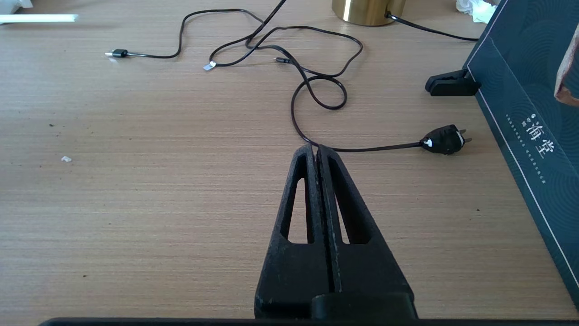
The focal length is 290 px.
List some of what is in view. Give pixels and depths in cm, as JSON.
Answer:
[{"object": "dark box", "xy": [519, 99], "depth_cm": 31.8}]

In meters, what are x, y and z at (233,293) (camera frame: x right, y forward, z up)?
(-0.050, 0.255, -0.112)

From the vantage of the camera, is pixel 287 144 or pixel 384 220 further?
pixel 287 144

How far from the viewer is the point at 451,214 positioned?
30.1cm

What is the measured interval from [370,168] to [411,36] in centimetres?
27.2

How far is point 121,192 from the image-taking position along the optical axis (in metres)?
0.311

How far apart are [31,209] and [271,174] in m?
0.249

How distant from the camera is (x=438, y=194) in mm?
314

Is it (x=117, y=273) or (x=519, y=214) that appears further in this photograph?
(x=519, y=214)

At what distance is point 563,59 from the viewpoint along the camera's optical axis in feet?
0.870

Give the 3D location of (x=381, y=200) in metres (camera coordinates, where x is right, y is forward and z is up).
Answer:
(0.096, 0.310, -0.037)

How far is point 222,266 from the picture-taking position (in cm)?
26.9

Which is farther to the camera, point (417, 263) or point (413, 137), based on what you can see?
point (413, 137)

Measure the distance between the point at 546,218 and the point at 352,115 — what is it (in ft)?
0.745

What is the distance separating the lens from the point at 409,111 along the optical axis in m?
0.381

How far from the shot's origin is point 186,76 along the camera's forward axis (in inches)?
16.31

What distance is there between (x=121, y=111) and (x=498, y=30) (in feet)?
1.579

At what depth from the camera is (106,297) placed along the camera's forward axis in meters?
0.254
